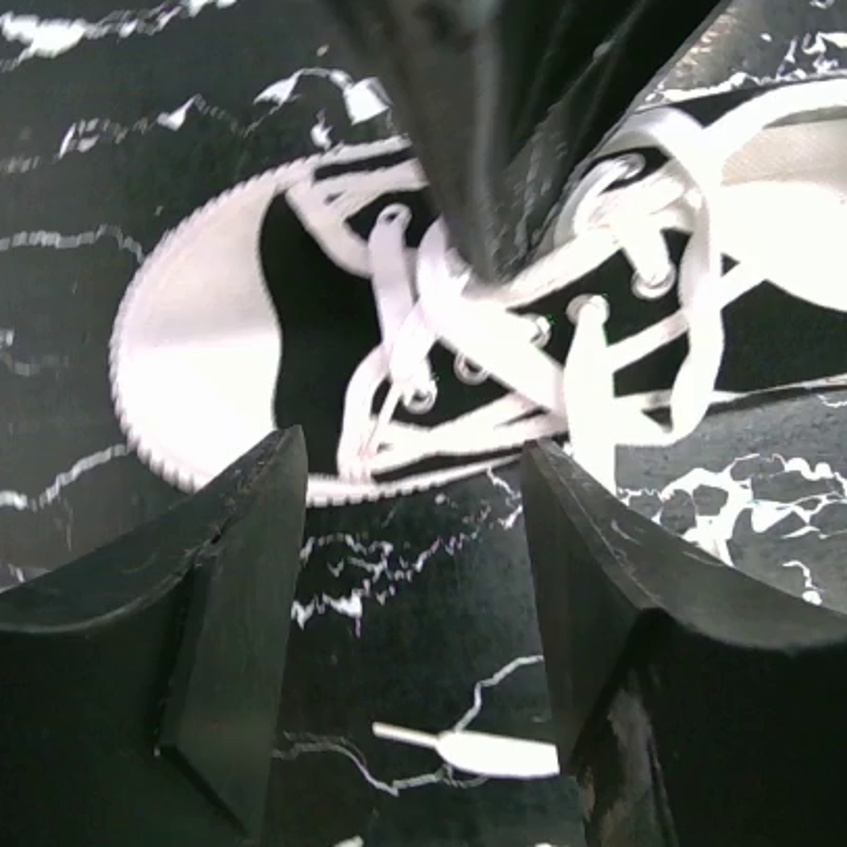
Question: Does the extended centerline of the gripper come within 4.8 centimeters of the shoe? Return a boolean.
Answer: False

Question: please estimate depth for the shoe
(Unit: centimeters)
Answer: ~21.0 centimeters

